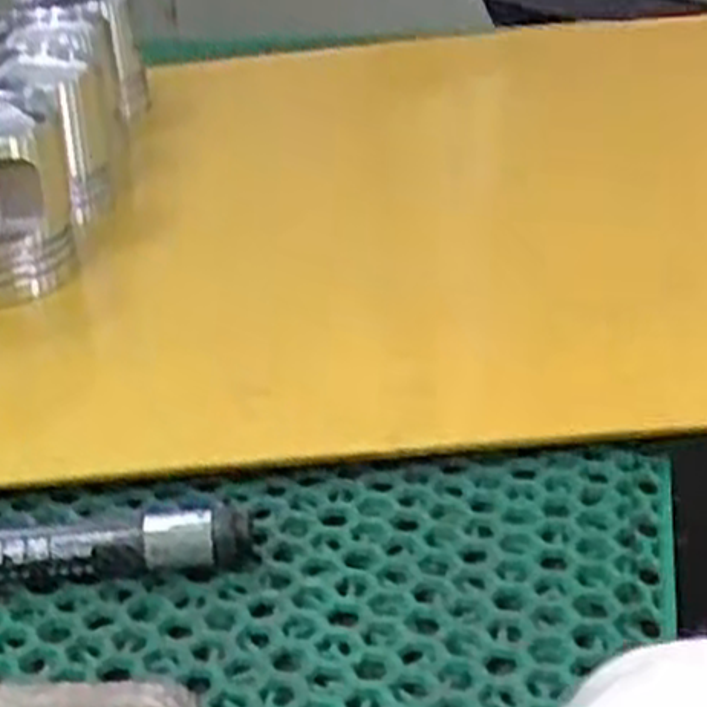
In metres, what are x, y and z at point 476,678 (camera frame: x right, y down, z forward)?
(0.030, 0.078, 0.292)

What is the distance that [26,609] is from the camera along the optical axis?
1.046 ft

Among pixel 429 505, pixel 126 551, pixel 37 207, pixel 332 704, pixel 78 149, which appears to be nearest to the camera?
pixel 332 704

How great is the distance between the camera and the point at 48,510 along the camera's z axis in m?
0.358

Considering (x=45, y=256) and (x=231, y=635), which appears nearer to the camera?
(x=231, y=635)

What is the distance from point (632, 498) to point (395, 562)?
0.073 meters

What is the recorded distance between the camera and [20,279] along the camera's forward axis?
485mm

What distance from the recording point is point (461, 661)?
0.297 meters

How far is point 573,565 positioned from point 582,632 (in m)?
0.025

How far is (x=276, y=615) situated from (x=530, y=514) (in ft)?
0.261

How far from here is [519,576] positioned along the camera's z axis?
323 millimetres

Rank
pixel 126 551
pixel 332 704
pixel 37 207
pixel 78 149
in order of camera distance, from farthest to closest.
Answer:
pixel 78 149
pixel 37 207
pixel 126 551
pixel 332 704

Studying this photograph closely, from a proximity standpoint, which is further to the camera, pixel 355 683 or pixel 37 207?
pixel 37 207

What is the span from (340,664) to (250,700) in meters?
0.024

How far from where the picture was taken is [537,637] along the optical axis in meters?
0.302

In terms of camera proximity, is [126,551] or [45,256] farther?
[45,256]

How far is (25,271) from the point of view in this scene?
484mm

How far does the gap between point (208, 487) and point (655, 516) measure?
130 mm

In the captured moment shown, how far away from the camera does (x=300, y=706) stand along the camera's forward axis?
284 millimetres

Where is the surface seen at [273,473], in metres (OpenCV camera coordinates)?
(-0.024, 0.036, 0.365)

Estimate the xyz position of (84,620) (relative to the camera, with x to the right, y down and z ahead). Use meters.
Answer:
(-0.071, 0.070, 0.314)

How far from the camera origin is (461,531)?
34.1 cm

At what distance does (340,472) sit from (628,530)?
8.4 cm
